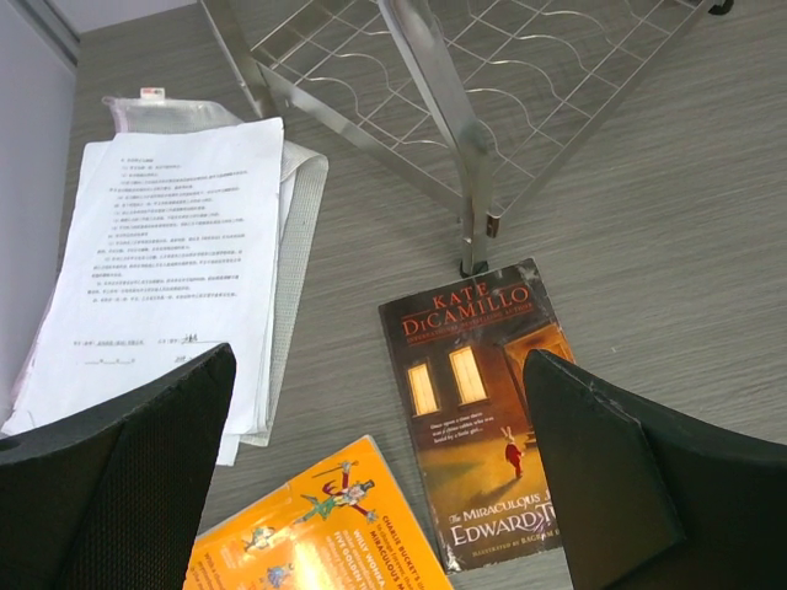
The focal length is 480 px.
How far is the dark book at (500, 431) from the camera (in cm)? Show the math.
True span ≈ 19.5 cm
Endpoints: (462, 281), (531, 554)
Apparent span = √((531 - 462)² + (554 - 281)²) = 282 px
Depth = focal length · true span / apparent span = 480 · 19.5 / 282 = 33.2 cm
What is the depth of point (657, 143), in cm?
42.5
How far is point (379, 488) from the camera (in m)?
0.331
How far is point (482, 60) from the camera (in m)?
0.437
